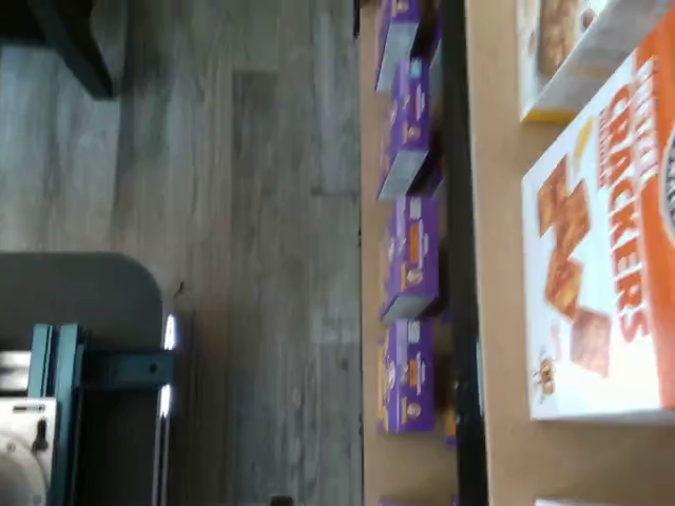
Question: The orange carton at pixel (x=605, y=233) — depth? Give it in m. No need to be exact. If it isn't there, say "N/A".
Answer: about 0.26 m

